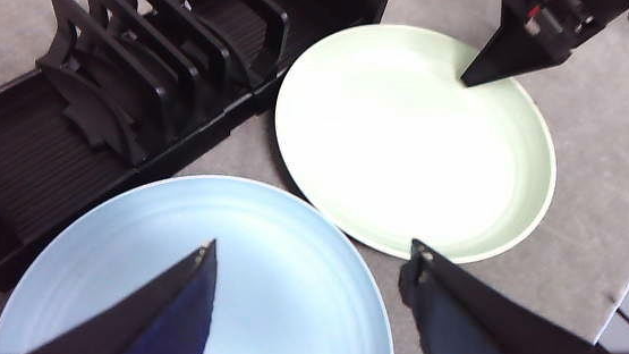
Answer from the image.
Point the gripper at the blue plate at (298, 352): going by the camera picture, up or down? down
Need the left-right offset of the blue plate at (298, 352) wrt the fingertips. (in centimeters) left 0.9
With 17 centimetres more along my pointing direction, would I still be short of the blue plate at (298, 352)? no
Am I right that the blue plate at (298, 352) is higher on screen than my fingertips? no
